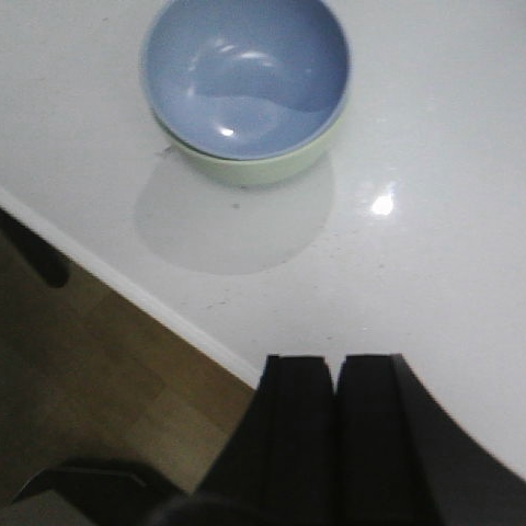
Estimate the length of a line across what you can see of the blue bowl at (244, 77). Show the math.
Physical size ≈ 13.1 cm
Edges: (143, 79), (346, 79)
Size in the image = 346 - 143 = 203 px
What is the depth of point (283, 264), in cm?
36.5
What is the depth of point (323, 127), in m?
0.340
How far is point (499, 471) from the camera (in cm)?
7.6
